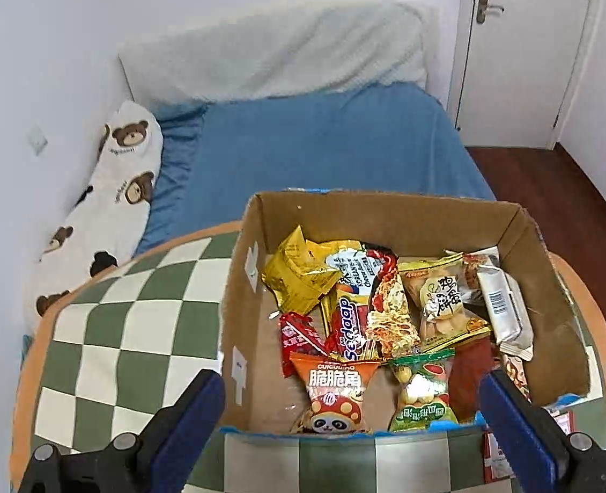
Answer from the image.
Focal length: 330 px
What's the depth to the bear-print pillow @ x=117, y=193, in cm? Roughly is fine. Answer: 110 centimeters
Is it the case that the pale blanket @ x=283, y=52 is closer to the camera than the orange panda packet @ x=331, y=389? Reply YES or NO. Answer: NO
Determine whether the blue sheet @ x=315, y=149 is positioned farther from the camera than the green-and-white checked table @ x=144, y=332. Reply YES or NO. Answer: YES
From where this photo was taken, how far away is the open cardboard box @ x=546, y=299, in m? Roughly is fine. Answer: 0.29 meters
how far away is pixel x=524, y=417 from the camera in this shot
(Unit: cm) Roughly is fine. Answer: 7 centimeters
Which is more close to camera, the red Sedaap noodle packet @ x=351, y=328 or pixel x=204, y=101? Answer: the red Sedaap noodle packet @ x=351, y=328
